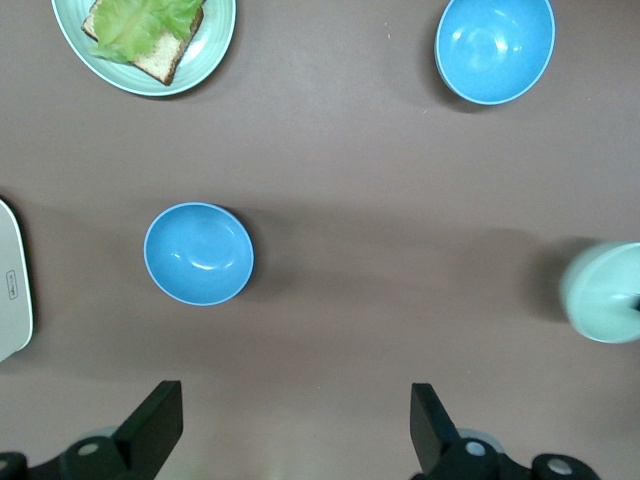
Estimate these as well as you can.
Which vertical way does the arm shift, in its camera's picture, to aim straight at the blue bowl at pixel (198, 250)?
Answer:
up
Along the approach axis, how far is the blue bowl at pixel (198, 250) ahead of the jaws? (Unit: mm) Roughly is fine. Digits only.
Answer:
363
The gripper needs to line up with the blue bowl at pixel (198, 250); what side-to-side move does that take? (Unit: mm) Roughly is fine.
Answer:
left: 159
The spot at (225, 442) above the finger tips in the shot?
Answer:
no
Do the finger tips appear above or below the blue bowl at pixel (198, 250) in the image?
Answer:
below
